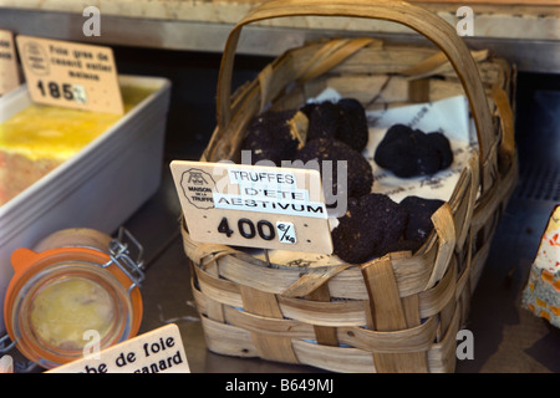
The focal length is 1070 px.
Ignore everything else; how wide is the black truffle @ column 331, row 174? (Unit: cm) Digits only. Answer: 5.6
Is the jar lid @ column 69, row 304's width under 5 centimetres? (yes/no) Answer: No
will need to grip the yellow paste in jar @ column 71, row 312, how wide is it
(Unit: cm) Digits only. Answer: 5.7
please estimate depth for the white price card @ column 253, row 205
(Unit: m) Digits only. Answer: 0.652
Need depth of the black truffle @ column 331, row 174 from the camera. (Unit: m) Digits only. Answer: 0.739
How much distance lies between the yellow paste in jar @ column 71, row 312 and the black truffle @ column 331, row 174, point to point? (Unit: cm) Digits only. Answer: 20.0
